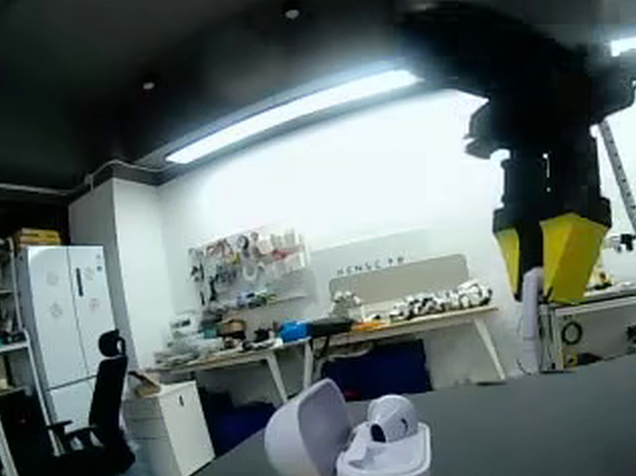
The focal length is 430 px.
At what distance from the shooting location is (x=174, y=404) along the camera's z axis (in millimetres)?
2566

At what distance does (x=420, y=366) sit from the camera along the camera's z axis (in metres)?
2.77

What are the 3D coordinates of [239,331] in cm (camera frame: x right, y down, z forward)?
(-66.2, 75.0, 343.4)

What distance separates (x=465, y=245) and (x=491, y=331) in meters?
0.67

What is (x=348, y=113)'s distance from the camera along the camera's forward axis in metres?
3.53

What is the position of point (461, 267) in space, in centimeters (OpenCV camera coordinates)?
(103.2, 19.4, 296.4)

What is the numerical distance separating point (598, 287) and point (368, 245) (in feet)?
5.66

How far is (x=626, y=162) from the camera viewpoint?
248.6 cm

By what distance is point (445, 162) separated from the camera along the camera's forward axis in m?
3.16

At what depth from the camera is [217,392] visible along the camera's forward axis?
3309mm

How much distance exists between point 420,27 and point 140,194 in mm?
4189

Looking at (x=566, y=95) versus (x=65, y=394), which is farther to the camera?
(x=65, y=394)

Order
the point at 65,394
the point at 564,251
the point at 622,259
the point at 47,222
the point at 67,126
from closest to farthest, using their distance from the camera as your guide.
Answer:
the point at 564,251 → the point at 622,259 → the point at 65,394 → the point at 67,126 → the point at 47,222

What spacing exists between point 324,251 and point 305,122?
114.7cm

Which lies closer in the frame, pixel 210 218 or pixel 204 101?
pixel 204 101

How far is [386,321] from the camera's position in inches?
105.83

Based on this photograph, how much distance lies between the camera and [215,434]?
9.269 feet

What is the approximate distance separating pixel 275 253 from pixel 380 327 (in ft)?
4.28

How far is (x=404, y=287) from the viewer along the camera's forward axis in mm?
3090

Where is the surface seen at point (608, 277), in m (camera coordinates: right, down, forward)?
(1.711, 0.155, 2.110)

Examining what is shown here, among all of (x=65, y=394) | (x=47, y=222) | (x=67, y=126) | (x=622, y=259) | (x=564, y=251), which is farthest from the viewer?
(x=47, y=222)

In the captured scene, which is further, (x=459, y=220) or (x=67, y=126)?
(x=67, y=126)

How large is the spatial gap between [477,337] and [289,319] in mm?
1492
